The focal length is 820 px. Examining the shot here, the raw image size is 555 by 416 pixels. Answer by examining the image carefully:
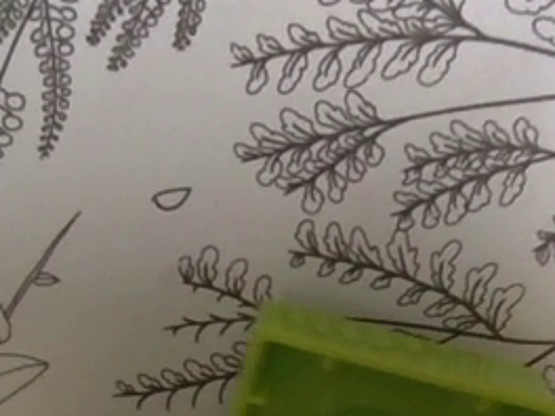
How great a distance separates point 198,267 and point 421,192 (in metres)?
0.03

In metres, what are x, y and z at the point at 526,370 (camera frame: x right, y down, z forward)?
(0.028, 0.018, 0.089)

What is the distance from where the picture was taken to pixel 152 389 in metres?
0.10

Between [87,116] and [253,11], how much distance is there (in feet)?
0.07

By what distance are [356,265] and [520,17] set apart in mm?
31

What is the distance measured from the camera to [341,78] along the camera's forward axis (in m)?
0.09

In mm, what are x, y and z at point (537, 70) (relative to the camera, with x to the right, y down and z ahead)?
(27, -14, 86)

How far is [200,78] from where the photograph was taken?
8.7 cm

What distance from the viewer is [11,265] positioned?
3.64 inches

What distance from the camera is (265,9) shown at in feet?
0.28

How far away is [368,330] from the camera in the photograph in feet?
0.29

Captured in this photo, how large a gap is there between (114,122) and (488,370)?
48 millimetres

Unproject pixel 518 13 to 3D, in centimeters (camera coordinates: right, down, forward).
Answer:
(2.5, -2.0, 8.5)

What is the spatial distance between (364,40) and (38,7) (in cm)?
3.4

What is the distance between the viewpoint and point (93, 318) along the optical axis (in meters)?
0.09

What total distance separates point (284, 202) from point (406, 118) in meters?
0.02

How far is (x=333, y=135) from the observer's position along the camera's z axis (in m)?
0.09

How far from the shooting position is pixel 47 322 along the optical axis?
0.09 m
